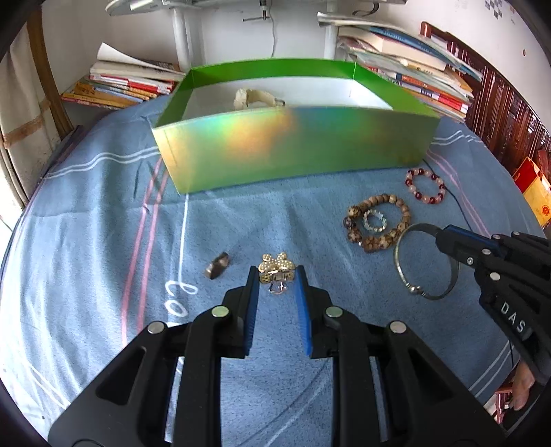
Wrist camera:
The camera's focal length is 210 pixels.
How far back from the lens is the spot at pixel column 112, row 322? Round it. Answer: 11 cm
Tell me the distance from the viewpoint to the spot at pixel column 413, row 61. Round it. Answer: 24 cm
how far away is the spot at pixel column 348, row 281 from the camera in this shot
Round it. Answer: 14 cm
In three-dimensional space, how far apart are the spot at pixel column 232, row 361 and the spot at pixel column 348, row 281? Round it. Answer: 9 cm
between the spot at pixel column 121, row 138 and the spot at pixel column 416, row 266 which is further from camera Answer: the spot at pixel column 121, row 138
